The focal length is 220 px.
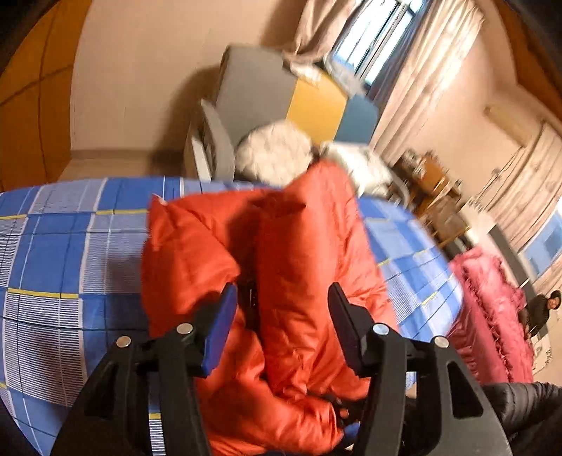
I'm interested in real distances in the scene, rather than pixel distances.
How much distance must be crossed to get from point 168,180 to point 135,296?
0.259m

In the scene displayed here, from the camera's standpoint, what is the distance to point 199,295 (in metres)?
0.114

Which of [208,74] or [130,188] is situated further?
[208,74]

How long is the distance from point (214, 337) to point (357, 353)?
2.03 inches

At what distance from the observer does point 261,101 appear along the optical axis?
3.059ft

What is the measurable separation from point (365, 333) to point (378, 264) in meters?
0.500

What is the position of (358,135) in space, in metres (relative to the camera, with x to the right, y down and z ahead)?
(0.549, -0.706, 1.347)

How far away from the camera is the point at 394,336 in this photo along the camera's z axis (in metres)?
0.066

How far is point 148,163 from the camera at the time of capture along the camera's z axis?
1.206 m

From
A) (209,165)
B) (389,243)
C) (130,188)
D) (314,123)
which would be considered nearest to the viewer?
(130,188)

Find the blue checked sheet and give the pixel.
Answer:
[59,253]

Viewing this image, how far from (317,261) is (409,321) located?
445 mm

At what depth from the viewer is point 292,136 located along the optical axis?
3.209ft

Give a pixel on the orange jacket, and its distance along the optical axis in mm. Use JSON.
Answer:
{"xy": [281, 280], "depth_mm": 132}

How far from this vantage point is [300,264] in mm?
128

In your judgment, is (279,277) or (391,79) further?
(391,79)

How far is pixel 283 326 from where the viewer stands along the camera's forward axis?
0.433ft

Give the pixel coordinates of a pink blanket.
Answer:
(492, 315)

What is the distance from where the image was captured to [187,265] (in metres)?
0.122

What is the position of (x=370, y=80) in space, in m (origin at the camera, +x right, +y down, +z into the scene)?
(0.737, -1.280, 1.338)
